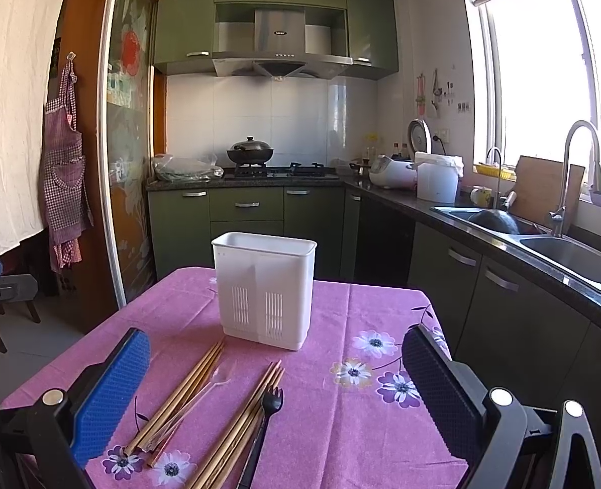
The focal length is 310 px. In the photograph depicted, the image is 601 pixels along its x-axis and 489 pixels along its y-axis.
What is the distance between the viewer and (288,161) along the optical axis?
2397 millimetres

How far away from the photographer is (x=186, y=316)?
1.723 feet

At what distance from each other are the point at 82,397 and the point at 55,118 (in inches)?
61.35

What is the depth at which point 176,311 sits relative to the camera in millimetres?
540

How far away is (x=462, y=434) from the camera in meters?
0.067

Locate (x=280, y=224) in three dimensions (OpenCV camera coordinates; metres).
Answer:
(-0.130, -0.128, 1.993)

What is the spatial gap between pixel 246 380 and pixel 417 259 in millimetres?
940

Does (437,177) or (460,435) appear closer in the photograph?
(460,435)

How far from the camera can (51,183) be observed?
1045 mm

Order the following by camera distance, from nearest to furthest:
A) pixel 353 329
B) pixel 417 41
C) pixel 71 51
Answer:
pixel 353 329
pixel 71 51
pixel 417 41

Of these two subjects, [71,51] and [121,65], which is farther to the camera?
[121,65]

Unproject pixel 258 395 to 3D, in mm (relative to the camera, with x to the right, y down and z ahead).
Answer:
(-50, 189, 353)

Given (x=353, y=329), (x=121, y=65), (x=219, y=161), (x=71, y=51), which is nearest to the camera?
(x=353, y=329)

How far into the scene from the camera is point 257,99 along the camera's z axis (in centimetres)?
222.0

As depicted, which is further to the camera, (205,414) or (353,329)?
(353,329)

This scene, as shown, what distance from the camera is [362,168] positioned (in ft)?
7.142

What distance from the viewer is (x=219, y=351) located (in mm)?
435

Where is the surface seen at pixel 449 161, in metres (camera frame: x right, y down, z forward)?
(0.677, -0.371, 1.248)

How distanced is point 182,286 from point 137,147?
140.4 cm

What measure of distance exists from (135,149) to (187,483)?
1.835 m

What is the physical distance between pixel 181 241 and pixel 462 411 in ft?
6.623

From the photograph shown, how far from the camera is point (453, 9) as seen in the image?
1295mm

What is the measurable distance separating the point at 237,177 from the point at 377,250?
99.1cm
